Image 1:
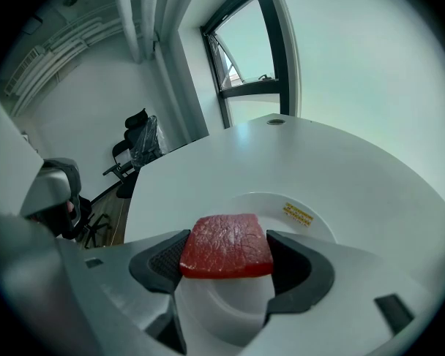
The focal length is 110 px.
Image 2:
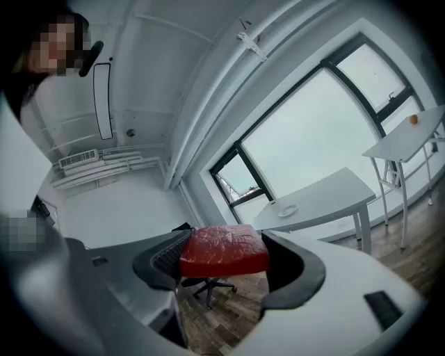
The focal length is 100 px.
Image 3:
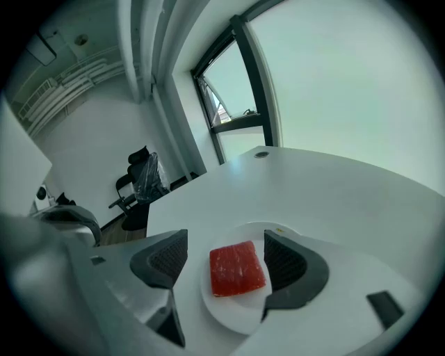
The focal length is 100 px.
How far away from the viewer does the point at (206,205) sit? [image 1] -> It's about 16.0 centimetres away.
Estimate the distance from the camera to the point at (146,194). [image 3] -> 112.8 centimetres, roughly.
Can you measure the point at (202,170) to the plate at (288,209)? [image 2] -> I'd say 167.3 centimetres.
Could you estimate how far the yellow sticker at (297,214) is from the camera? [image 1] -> Estimated at 10.9 centimetres.
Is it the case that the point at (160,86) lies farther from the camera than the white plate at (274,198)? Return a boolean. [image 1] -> true
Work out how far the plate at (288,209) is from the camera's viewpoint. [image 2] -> Its depth is about 70.3 centimetres.
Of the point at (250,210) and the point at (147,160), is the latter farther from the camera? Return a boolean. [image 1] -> true
